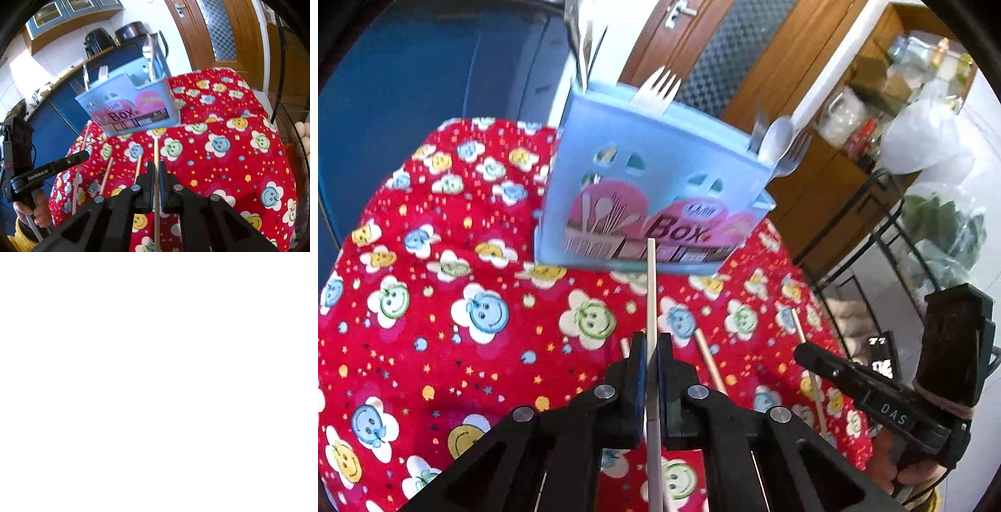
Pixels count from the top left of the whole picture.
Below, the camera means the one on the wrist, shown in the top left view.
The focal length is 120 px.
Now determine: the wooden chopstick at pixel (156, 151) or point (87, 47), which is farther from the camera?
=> Point (87, 47).
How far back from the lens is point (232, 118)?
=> 18.3 cm.
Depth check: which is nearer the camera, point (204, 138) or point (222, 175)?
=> Point (222, 175).
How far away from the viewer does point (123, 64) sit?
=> 78.9 cm.
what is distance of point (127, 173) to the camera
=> 19.7 cm.
